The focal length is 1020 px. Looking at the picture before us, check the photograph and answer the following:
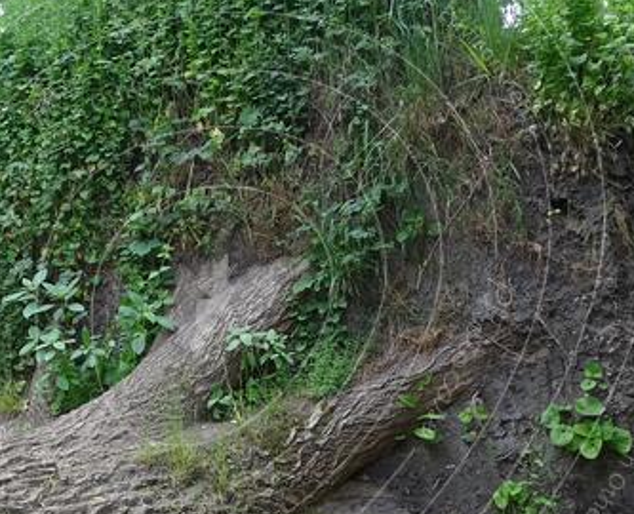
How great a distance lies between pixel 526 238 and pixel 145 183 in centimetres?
193

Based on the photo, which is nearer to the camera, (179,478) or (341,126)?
(179,478)

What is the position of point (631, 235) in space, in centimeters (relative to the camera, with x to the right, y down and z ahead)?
(136, -8, 468)

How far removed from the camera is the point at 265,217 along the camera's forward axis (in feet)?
16.4

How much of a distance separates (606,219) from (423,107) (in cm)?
95

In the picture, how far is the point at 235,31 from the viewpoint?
17.2 feet

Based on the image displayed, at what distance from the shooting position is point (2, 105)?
5745 mm

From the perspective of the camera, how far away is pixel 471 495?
4.47 meters

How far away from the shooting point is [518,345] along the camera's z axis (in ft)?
15.0

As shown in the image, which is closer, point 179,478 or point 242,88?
point 179,478

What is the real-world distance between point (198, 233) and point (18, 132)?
1332 millimetres

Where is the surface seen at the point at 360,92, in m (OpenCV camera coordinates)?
(0.19, -0.76, 4.94)

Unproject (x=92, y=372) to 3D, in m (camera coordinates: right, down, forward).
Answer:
(-1.15, 0.59, 5.13)

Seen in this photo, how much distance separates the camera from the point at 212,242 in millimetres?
5116

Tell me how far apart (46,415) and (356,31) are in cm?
243

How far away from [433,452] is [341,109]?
5.45 feet

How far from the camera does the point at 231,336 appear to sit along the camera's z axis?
4698mm

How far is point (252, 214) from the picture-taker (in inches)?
198

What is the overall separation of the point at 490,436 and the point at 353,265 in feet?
3.24

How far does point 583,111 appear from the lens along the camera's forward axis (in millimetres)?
4613
